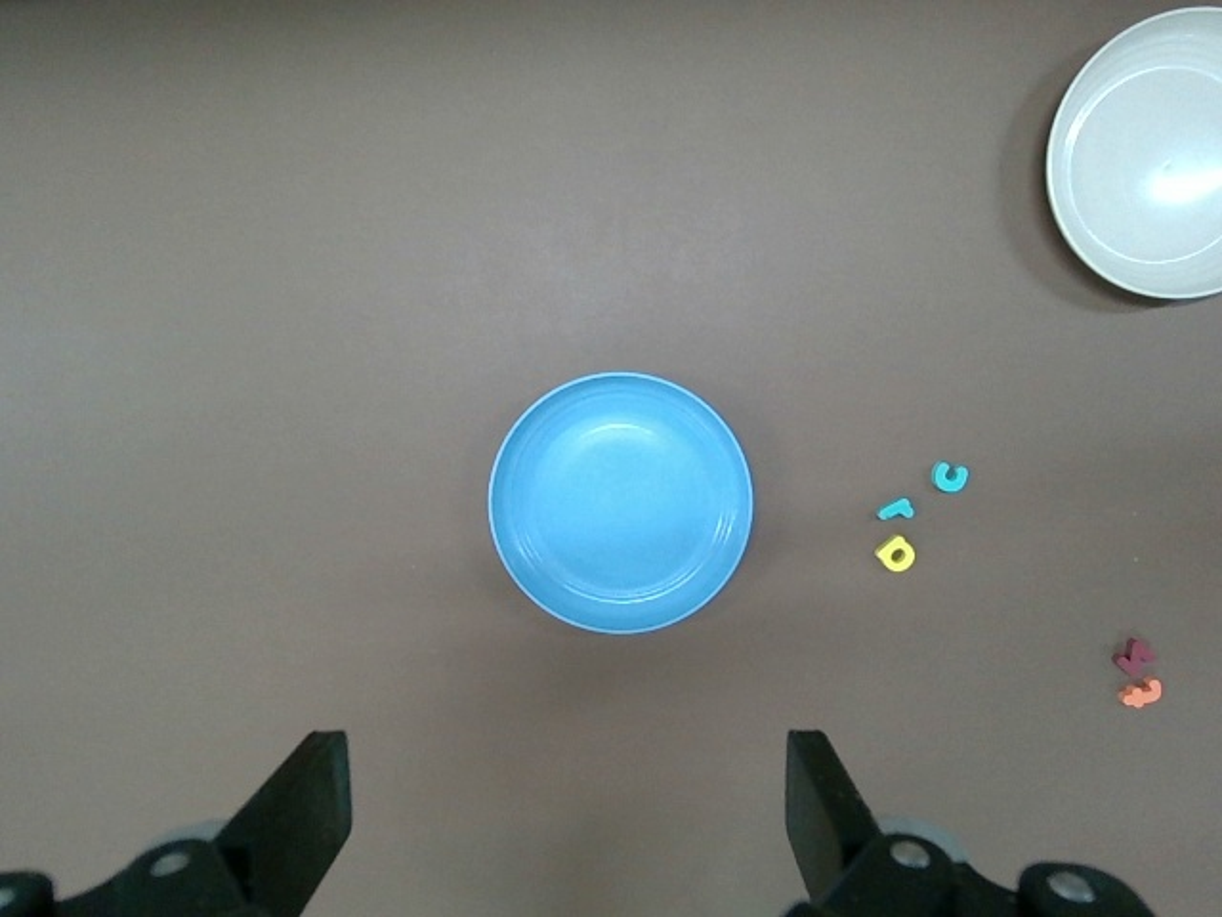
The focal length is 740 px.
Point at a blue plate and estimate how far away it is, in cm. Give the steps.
Location: (621, 478)
Edge pixels: (489, 503), (751, 503)
Size in the image = 751 - 489 = 262 px
Actual size: about 19.6 cm
Depth = focal length * actual size / size in the image = 740 * 19.6 / 262 = 55.4 cm
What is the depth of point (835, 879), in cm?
11.4
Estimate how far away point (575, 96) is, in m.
0.543
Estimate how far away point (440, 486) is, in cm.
57.7
